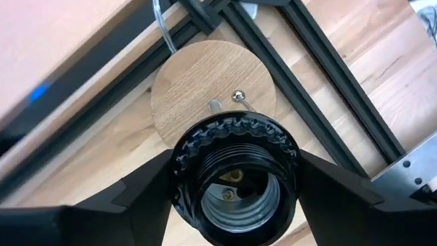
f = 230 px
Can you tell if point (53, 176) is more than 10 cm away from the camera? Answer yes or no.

Yes

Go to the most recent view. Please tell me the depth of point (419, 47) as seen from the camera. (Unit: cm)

29.1 cm.

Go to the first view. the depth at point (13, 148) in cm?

It's roughly 30.3 cm from the lens.

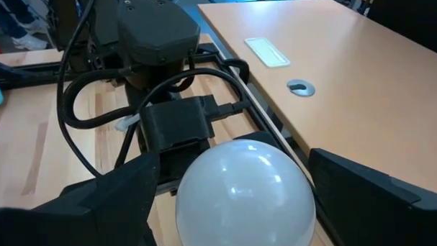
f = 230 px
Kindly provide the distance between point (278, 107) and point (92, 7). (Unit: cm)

I'd say 45.6 cm.

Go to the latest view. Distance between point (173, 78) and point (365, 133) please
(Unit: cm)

52.0 cm or so.

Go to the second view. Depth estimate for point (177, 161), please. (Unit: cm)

19.8 cm or so.

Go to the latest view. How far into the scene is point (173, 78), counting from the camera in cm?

Roughly 20.1 cm.

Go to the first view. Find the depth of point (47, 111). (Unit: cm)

The depth is 30.0 cm.

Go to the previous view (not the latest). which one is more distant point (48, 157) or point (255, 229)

It would be point (48, 157).

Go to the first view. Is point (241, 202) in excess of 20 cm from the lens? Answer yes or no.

No

